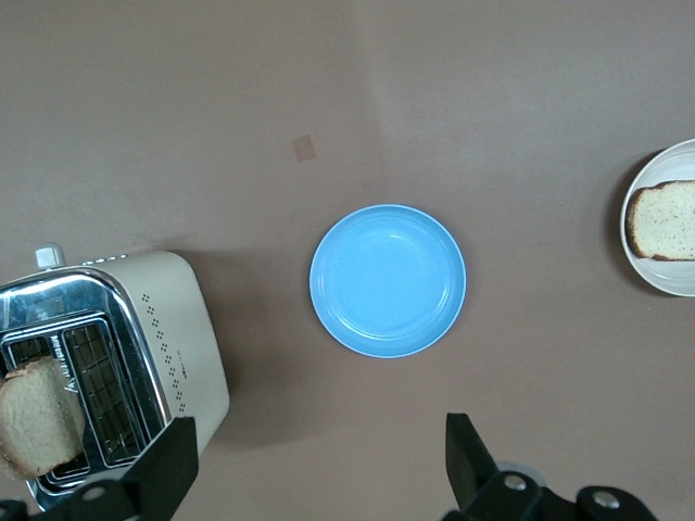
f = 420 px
> From the wrist cam's point of view, where is the blue plate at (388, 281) relative to the gripper's aim, horizontally and vertically?
5.8 cm right and 0.7 cm up should do it.
> Left or right of the gripper: the toaster?
Left for the toaster.
> Advance the TCP 57 cm along its approach direction: would it remain short of the toaster?
No.
> In gripper-forward terms, how far away is the blue plate from the tips?
38.7 cm from the fingertips.
